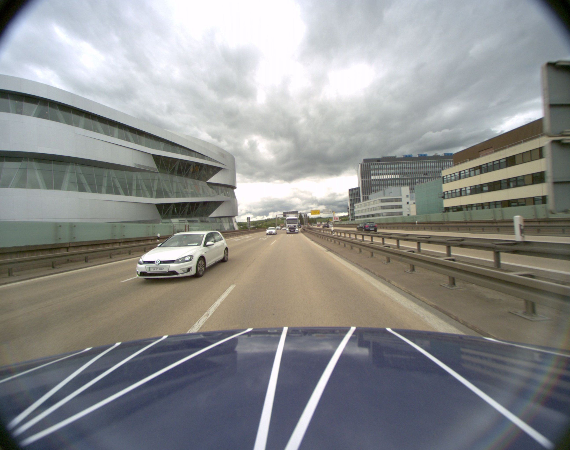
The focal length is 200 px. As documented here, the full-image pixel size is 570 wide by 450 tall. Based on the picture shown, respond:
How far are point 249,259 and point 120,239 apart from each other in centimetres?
934

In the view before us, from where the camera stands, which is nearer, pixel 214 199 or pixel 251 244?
pixel 251 244

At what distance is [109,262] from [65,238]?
219cm

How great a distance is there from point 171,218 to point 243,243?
173 ft

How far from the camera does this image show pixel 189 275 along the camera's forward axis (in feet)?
19.0

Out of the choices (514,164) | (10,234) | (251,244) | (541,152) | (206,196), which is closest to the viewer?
(10,234)

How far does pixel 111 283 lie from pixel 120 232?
8321 millimetres

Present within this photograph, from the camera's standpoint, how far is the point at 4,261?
7.64 meters

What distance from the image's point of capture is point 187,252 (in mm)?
7299

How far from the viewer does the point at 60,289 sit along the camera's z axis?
603cm

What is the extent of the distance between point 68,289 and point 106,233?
7313mm

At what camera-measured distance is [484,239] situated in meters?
13.7

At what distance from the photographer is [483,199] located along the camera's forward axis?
44.6 m

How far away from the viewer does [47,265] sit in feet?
26.0

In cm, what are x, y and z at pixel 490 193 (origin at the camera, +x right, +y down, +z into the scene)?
(4399, -727, 4301)

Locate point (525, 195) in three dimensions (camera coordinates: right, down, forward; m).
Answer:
(44.33, -5.96, 37.04)

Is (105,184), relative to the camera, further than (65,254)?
Yes

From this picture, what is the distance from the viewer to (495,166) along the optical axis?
46.5 m

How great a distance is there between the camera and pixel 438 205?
219 ft

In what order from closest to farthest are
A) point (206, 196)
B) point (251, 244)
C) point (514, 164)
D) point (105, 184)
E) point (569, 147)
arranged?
point (251, 244) < point (569, 147) < point (514, 164) < point (105, 184) < point (206, 196)

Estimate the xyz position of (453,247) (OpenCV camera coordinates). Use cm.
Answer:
(469, 56, 560)

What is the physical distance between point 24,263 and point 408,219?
1491 inches

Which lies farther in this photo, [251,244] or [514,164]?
[514,164]
